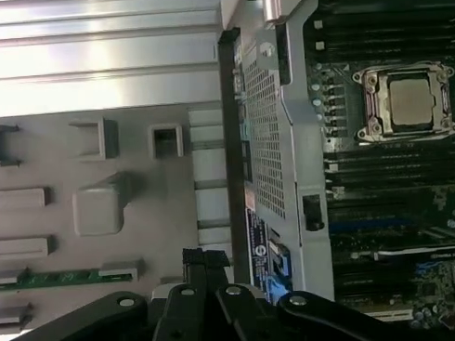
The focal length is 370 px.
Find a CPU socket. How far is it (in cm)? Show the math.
Pixel: (408, 97)
Opposite edges: (365, 106), (448, 99)
Span in the image = sqrt((448 - 365)**2 + (106 - 99)**2) = 83 px
Actual span ~ 8.4 cm
Distance from the camera = focal length * actual span / span in the image = 370 * 8.4 / 83 = 37.4 cm
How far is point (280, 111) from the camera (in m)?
0.219
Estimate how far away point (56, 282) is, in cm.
34.4
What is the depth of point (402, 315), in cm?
33.6
